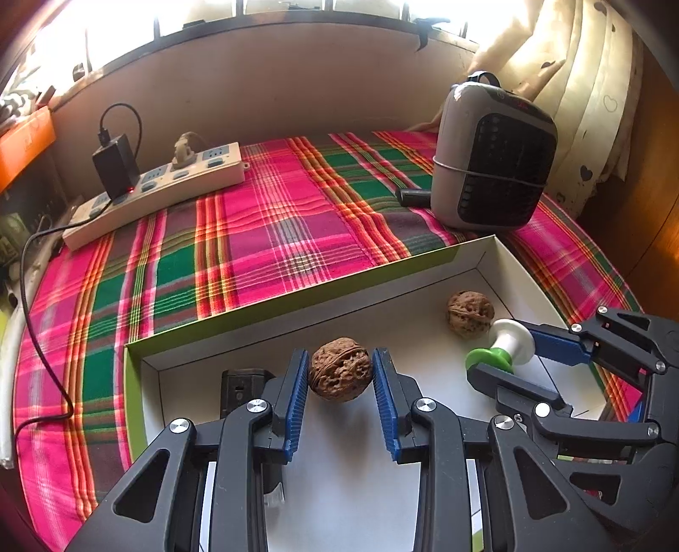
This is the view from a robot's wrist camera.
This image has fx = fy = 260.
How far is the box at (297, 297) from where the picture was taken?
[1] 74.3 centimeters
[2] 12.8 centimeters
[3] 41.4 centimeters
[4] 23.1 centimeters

2

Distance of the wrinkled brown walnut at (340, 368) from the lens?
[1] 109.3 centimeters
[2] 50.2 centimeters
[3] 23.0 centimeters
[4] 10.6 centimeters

4

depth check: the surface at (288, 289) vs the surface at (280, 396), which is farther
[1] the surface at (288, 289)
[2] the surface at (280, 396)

1

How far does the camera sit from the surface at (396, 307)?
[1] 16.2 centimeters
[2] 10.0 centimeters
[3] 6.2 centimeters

1

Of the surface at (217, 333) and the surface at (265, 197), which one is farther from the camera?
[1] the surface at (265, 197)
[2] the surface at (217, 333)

1

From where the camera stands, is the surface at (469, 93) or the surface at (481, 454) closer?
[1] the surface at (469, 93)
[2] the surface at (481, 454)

2

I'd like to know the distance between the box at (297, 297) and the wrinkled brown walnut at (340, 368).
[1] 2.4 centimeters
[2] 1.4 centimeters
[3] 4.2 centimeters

3

